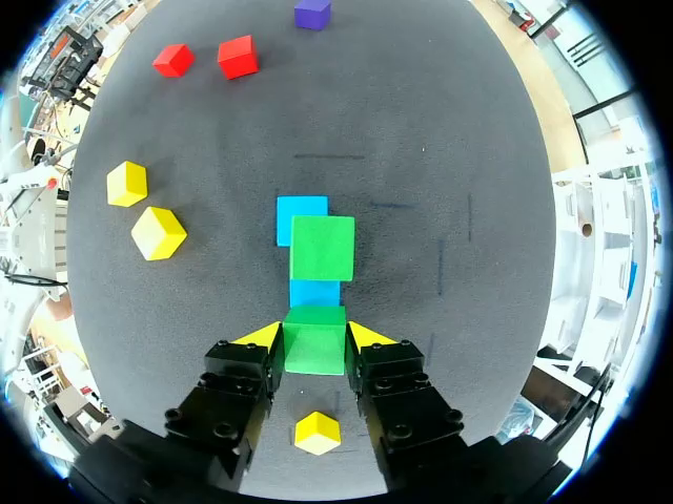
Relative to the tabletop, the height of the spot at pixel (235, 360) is 96 mm.
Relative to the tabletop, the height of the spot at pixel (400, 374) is 95 mm.
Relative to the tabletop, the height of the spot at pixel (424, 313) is 0 mm.
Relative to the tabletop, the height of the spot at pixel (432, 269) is 0 mm.
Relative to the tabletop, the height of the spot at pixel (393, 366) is 95 mm.
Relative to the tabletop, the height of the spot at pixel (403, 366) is 95 mm.
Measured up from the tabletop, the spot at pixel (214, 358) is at 96 mm.
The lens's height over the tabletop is 159 mm.
